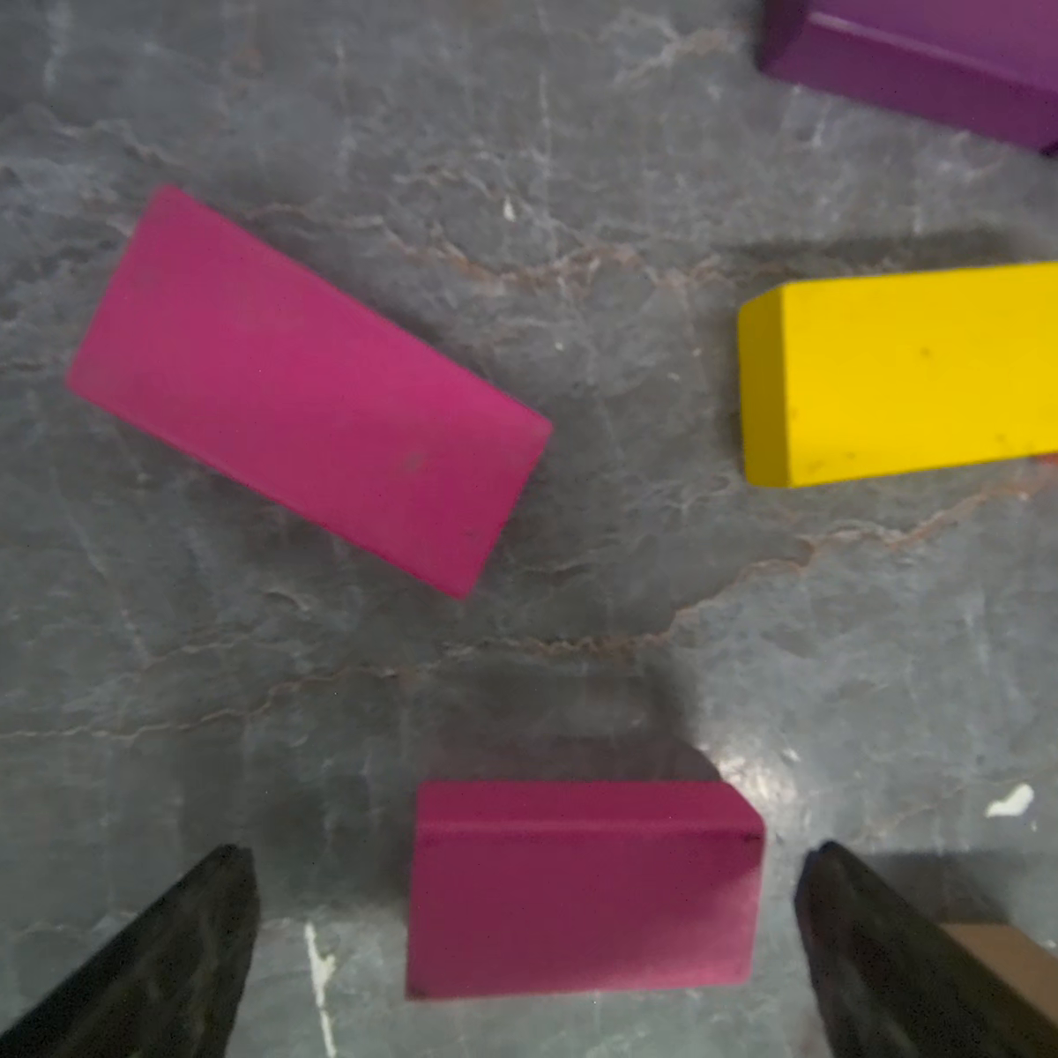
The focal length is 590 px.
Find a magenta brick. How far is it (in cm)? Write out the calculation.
Pixel: (584, 890)
Opposite edges: (411, 890), (759, 890)
Span in the image = 759 - 411 = 348 px
Physical span ≈ 5.9 cm
Depth = focal length * physical span / span in the image = 590 * 5.9 / 348 = 10.0 cm
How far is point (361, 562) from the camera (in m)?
0.100
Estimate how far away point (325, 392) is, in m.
0.082
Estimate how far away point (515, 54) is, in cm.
9.5
